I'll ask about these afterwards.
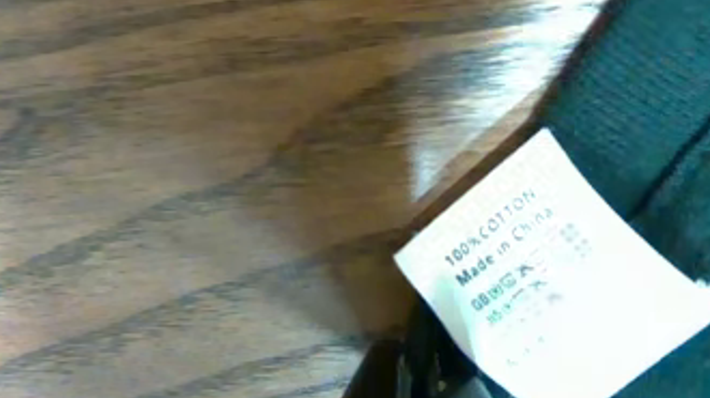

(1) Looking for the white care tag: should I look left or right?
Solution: Right
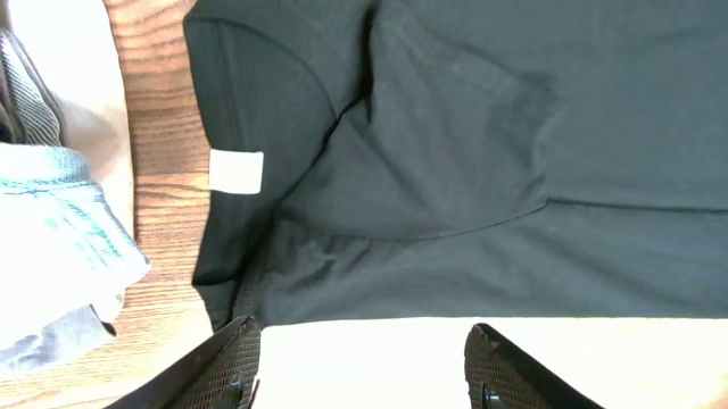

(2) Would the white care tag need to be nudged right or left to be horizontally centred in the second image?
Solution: Right
